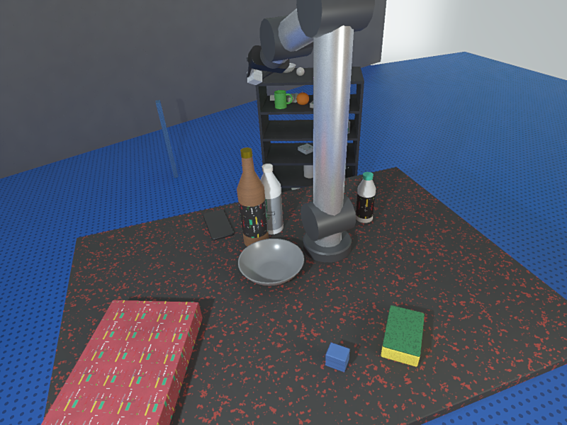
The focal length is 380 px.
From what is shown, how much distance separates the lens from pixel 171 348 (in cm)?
77.9

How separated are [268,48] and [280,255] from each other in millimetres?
562

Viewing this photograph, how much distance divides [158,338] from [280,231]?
49.9 centimetres

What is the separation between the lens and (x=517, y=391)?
1.48m

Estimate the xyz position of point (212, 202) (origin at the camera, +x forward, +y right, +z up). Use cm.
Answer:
(268.4, -50.2, 6.8)

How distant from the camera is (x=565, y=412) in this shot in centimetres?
140.1

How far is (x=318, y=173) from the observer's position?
3.042ft

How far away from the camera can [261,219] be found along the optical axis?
41.95 inches

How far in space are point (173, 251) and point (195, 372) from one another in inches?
16.44

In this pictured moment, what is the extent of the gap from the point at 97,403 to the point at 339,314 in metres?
0.53

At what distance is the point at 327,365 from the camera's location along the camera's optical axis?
790 mm

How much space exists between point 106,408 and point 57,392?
0.17m

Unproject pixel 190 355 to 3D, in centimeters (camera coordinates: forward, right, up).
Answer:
(82.3, -20.4, -31.3)

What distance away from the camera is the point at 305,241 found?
1.07m

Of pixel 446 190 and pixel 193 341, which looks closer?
pixel 193 341

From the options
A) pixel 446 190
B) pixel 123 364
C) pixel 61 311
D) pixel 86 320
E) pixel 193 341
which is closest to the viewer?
pixel 123 364

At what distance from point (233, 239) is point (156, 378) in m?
0.50

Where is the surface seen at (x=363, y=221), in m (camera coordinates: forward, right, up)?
(1.188, 0.254, -0.028)

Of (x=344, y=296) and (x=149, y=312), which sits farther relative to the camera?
(x=344, y=296)

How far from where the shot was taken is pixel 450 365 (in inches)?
30.66

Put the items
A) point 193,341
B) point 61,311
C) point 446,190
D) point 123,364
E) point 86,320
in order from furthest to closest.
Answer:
point 446,190 > point 61,311 > point 86,320 > point 193,341 > point 123,364

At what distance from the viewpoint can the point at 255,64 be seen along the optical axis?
43.65 inches

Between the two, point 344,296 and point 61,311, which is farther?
point 61,311
